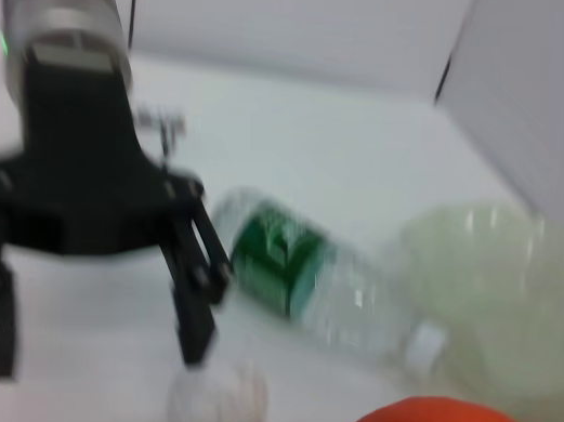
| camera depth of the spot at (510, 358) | 20 inches |
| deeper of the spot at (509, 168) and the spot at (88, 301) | the spot at (509, 168) |
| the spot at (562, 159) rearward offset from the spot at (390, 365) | 7 inches |
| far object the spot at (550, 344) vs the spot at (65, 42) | the spot at (550, 344) |
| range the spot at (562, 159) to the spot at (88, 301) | 19 inches |
